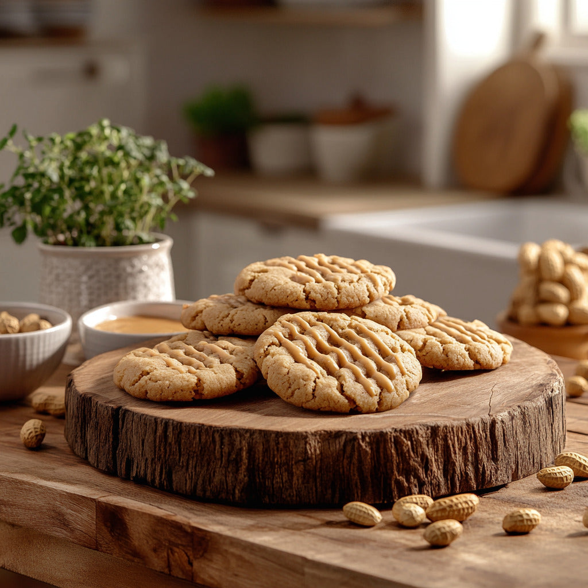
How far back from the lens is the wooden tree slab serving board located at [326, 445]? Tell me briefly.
63.3 cm from the camera.
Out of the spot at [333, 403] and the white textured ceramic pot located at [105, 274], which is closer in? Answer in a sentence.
The spot at [333, 403] sits closer.
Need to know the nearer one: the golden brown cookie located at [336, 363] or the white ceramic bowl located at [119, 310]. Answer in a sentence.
That's the golden brown cookie.
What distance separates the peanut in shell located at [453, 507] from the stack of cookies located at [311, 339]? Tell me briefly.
Estimated: 11.6 cm.
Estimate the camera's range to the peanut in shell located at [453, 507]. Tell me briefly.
Roughly 62.3 cm from the viewpoint.
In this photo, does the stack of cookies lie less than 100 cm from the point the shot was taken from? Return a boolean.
true
